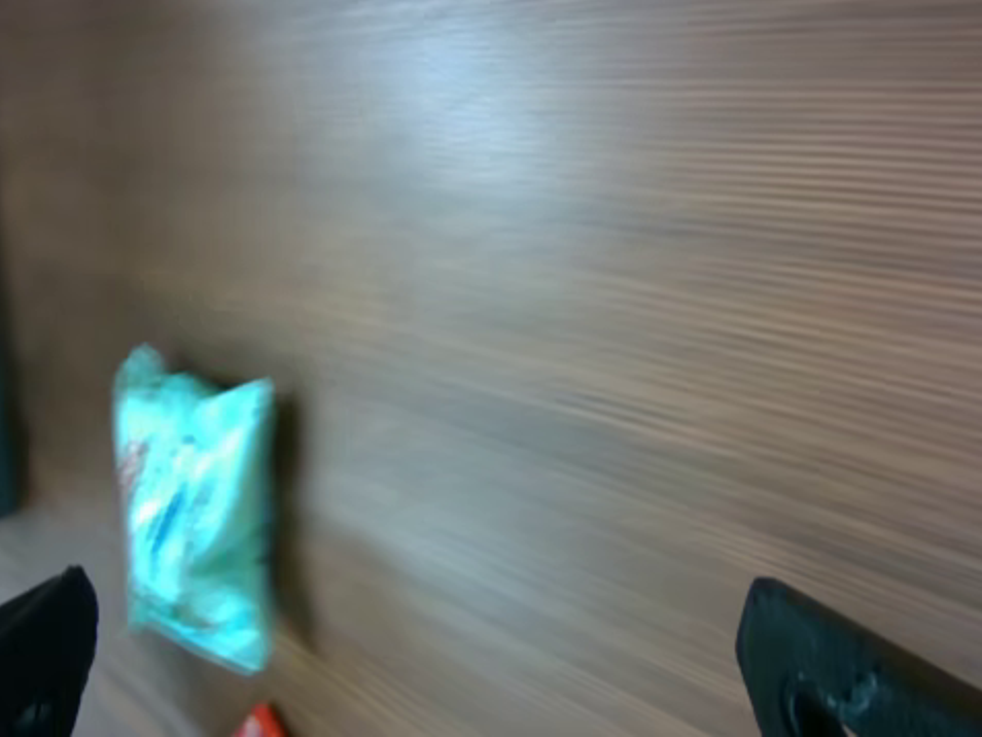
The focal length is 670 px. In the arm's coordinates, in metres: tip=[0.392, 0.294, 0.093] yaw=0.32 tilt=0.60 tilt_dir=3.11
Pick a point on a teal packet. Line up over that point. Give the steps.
Teal packet: at (192, 431)
Going straight down, the gripper lands at: (628, 420)
Offset right in the picture ≈ -0.156 m
Offset up in the picture ≈ -0.027 m
Picture right, in the arm's axes = (cos(yaw), sin(yaw)) = (cos(0.32), sin(0.32)) = (0.949, 0.315)
Picture up, in the arm's axes = (-sin(yaw), cos(yaw)) = (-0.315, 0.949)
Move = offset right · picture right + offset up · picture up = -0.156 · (0.949, 0.315) + (-0.027) · (-0.315, 0.949) = (-0.140, -0.075) m
Target = tip + move = (0.392, 0.294) + (-0.140, -0.075) = (0.252, 0.219) m
Length of the move = √((-0.140)² + (-0.075)²) = 0.159 m
Lined up already (within 0.02 m)? 0.159 ≥ 0.02, so no
